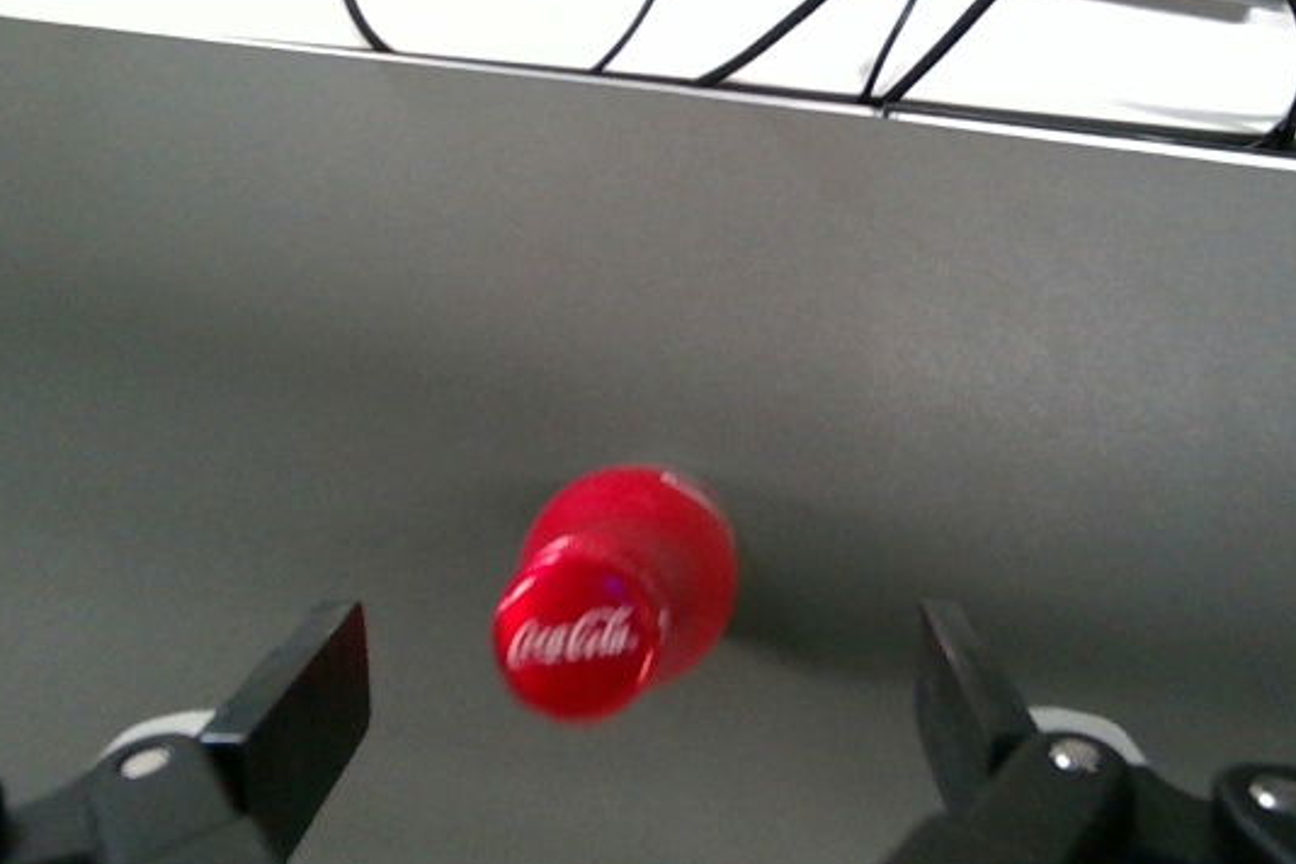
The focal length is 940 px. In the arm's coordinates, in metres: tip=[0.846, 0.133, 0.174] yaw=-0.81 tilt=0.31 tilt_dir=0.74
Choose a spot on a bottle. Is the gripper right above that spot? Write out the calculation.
Bottle: at (617, 598)
Going straight down, the gripper lands at: (642, 594)
Offset right in the picture ~ -0.005 m
Offset up in the picture ~ -0.001 m
Picture right, in the arm's axes = (cos(yaw), sin(yaw)) = (cos(-0.81), sin(-0.81)) = (0.689, -0.724)
Picture up, in the arm's axes = (-sin(yaw), cos(yaw)) = (0.724, 0.689)
Move = offset right * picture right + offset up * picture up = -0.005 * (0.689, -0.724) + (-0.001) * (0.724, 0.689) = (-0.004, 0.003) m
Target = tip + move = (0.846, 0.133) + (-0.004, 0.003) = (0.842, 0.136) m
Distance to move = sqrt((-0.004)**2 + 0.003**2) = 0.005 m
Lined up (within 0.02 m)? 0.005 < 0.02, so yes
